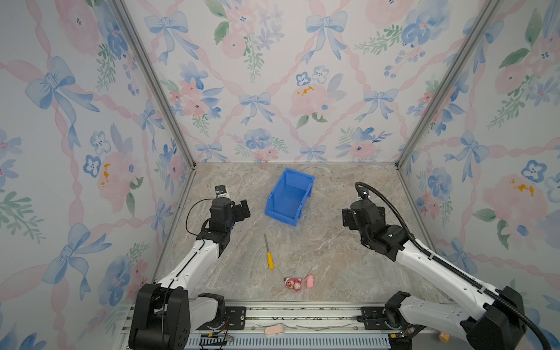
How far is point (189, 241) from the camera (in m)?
0.938
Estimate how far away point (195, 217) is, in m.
1.015
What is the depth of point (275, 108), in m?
1.006
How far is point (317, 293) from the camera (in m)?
0.812
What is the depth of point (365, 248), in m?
0.925
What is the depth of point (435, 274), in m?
0.474
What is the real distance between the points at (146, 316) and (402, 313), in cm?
65.5
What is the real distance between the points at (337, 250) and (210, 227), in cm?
53.2
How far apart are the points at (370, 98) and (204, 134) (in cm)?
81.3
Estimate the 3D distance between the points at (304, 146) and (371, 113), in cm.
35.8
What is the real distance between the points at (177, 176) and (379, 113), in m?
1.044
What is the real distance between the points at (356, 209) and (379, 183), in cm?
62.5
